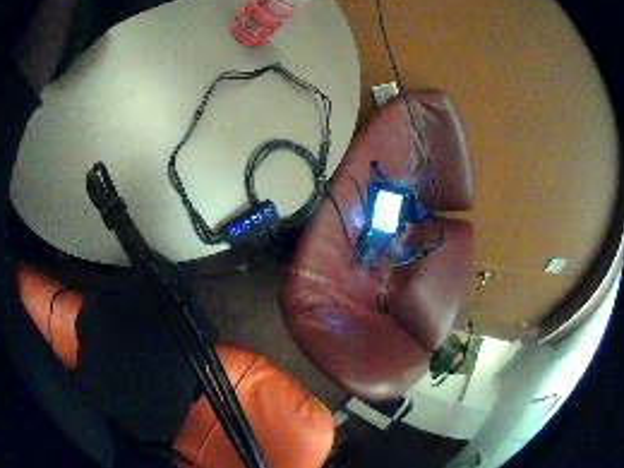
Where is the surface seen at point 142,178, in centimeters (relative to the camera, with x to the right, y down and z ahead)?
(-21.1, -6.2, 16.1)

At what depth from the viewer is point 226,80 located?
0.20 m

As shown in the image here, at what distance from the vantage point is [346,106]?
15.09 inches

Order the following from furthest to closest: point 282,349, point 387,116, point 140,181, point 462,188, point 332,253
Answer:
point 462,188 → point 387,116 → point 332,253 → point 282,349 → point 140,181

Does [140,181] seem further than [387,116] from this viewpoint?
No

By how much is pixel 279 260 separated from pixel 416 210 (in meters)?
0.37

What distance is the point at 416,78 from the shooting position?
489mm

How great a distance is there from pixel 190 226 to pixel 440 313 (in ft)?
2.88

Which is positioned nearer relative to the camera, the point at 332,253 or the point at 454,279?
the point at 332,253

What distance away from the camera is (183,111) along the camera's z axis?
0.17 meters

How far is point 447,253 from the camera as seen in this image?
0.70 meters

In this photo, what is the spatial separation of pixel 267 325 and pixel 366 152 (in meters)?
0.47

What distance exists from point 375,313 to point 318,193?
353 mm

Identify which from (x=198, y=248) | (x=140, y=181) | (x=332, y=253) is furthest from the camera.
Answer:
(x=332, y=253)

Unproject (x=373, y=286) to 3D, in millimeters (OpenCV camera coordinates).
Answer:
(209, 183, 603)

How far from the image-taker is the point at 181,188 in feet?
0.61

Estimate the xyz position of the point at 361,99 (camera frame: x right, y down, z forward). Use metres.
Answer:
(0.254, -0.645, 0.721)

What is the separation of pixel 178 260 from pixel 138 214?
0.09 meters

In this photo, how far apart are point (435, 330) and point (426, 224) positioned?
492 mm

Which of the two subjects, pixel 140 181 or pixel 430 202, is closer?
pixel 140 181

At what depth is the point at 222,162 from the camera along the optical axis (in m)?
0.23

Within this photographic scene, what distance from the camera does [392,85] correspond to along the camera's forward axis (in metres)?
0.57

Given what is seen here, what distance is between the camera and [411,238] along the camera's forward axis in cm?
77.1
